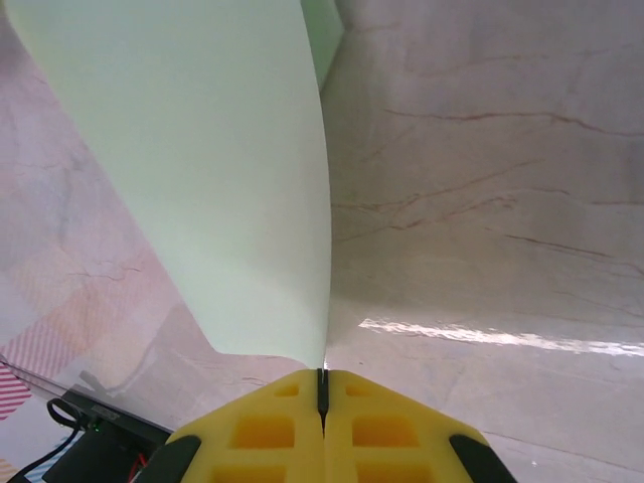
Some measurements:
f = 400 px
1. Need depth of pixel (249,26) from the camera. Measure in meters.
0.066 m
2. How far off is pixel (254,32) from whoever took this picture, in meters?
0.066 m
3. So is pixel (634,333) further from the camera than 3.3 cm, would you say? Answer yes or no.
Yes
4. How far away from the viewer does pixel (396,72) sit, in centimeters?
7.0 cm
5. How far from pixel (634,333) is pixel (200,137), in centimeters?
9.7 cm
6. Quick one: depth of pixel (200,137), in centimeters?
8.7 cm
